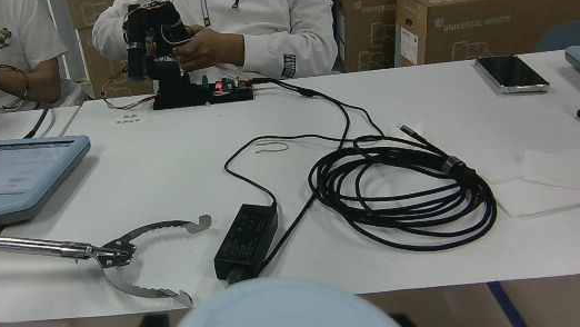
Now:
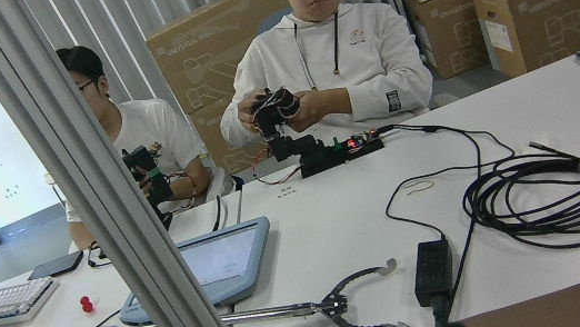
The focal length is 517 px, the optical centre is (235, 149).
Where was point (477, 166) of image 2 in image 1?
[340, 139]
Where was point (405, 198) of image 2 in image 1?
[251, 155]
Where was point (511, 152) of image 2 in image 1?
[380, 134]
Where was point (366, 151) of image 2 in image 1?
[232, 99]
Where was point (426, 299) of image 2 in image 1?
[224, 270]
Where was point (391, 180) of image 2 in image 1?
[246, 134]
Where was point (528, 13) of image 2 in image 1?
[441, 30]
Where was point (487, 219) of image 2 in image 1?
[329, 197]
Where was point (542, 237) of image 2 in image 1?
[380, 230]
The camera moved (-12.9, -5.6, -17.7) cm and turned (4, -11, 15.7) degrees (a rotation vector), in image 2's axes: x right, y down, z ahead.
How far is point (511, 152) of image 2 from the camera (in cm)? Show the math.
In image 1: (380, 134)
Lens distortion: small
Without the rotation = (380, 134) rotated by (-4, 11, -15.7) degrees = (487, 114)
Disparity in y = 114 - 152 = -38 px
Pixels from centre = 114 - 149 = -35 px
Depth = (focal length × move down - pixels from centre × move ahead) / disparity = (517 × (-5.6) - (-35) × (-17.7)) / (-38) = (-2895.2 - 619.5) / (-38) = -3514.7 / (-38) = 92.5 cm
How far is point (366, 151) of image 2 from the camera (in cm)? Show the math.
In image 1: (232, 99)
Lens distortion: small
Without the rotation = (232, 99) rotated by (-4, 11, -15.7) degrees = (322, 123)
Disparity in x = 322 - 366 = -44 px
Pixels from centre = 322 - 235 = 87 px
Depth = (focal length × move right - pixels from centre × move ahead) / disparity = (517 × (-12.9) - 87 × (-17.7)) / (-44) = (-6669.3 - (-1539.9)) / (-44) = -5129.4 / (-44) = 116.6 cm
